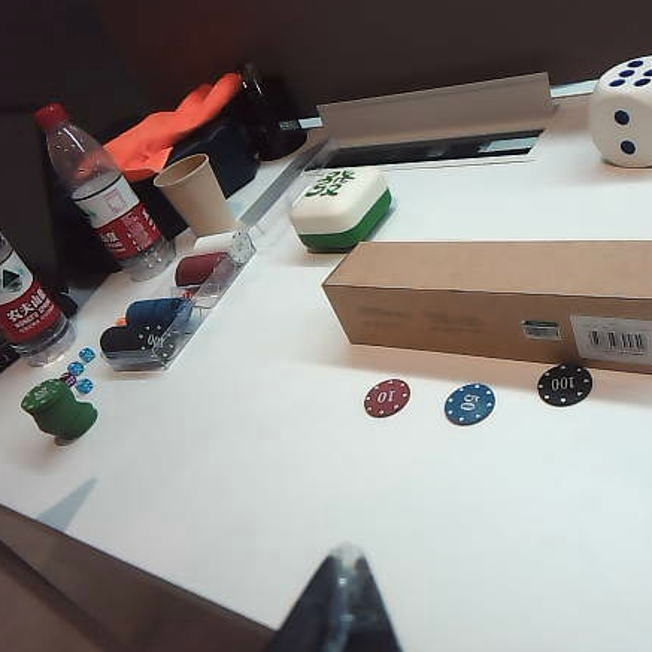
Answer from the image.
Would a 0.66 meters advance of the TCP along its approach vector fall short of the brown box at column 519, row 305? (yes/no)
no
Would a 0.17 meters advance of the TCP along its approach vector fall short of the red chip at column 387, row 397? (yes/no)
yes
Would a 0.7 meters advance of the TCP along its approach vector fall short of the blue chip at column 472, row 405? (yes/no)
no
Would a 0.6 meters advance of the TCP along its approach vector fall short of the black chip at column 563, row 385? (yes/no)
no
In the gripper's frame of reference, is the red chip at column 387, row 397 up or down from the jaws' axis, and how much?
down 26.9 centimeters
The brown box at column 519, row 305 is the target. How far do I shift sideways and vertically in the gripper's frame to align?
right 8.1 centimeters and down 17.7 centimeters
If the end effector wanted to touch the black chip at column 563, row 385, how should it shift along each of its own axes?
right 11.2 centimeters, down 22.6 centimeters and forward 31.8 centimeters
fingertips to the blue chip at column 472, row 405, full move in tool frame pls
right 4.9 centimeters, down 24.9 centimeters and forward 32.2 centimeters
